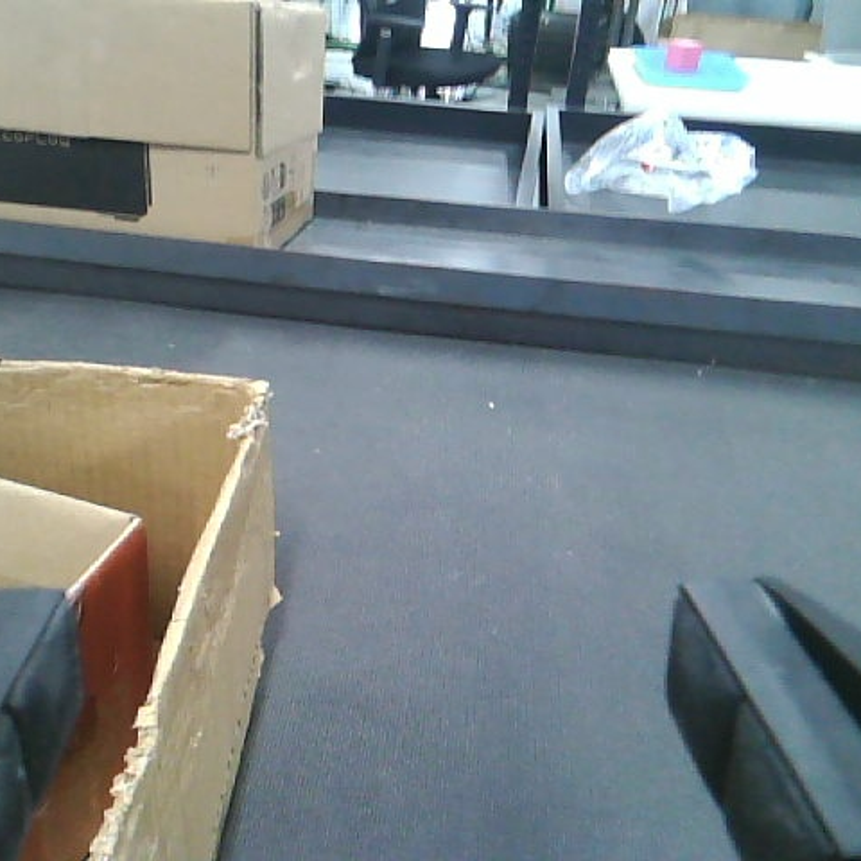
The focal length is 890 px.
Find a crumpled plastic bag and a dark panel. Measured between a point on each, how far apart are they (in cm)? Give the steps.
Crumpled plastic bag: pixel (659, 160), depth ~ 140.8 cm
Dark panel: pixel (31, 171), depth ~ 87.1 cm
Gap in the image plane ~ 80.4 cm
Depth gap = 140.8 - 87.1 = 53.7 cm
Straight-line distance = sqrt(gap in the image plane**2 + depth gap**2) = sqrt(80.4**2 + 53.7**2) = 96.7 cm
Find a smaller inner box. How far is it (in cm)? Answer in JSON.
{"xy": [42, 540], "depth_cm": 38.5}
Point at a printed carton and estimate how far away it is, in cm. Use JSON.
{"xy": [60, 74], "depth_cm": 81.1}
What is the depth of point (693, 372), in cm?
82.5
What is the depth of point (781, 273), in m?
1.014
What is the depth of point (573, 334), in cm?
84.4
